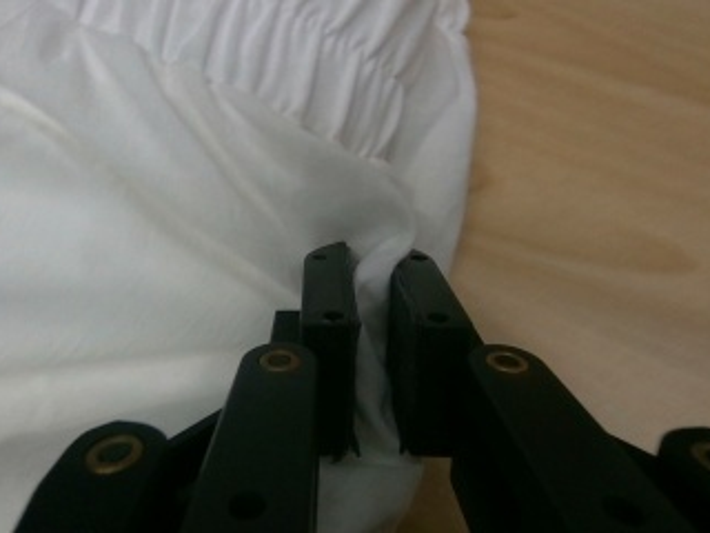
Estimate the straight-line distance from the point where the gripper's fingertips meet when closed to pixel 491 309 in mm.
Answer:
34

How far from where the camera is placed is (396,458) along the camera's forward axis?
83mm

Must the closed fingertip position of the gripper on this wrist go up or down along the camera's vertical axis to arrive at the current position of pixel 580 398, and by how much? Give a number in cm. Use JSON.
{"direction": "down", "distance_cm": 2.3}

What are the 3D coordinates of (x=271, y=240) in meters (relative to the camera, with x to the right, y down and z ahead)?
(-0.019, -0.006, 0.106)

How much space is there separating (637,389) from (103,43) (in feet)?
0.582

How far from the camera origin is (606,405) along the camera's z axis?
0.360ft

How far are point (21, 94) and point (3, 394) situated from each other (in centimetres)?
9.8

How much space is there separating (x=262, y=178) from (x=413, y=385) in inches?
2.42

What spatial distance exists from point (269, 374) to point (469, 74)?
0.111m

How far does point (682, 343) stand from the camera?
0.115 metres

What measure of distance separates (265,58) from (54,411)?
0.340 ft

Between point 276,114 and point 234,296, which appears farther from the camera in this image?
point 276,114

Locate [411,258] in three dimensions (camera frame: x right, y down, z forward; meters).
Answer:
(0.011, -0.002, 0.096)

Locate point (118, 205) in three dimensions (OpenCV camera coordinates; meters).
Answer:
(-0.057, -0.015, 0.112)

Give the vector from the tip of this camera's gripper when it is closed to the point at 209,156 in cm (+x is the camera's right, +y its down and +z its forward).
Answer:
(-3.6, -3.4, 0.5)

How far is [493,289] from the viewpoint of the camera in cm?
12.2

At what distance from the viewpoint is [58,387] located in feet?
0.298

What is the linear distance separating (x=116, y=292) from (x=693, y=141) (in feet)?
0.503

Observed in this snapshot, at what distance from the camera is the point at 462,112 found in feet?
0.421

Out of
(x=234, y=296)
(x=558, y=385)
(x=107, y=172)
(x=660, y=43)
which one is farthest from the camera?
(x=660, y=43)

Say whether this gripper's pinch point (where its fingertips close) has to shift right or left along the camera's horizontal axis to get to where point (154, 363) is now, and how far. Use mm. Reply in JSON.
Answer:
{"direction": "left", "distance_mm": 40}

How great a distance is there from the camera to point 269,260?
0.104 metres

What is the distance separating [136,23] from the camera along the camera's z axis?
15.7cm

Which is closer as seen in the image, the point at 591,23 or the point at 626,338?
the point at 626,338

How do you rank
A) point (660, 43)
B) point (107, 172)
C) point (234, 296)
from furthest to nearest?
point (660, 43)
point (107, 172)
point (234, 296)

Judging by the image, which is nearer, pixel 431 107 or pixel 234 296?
pixel 234 296

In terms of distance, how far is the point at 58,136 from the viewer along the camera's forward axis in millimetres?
129
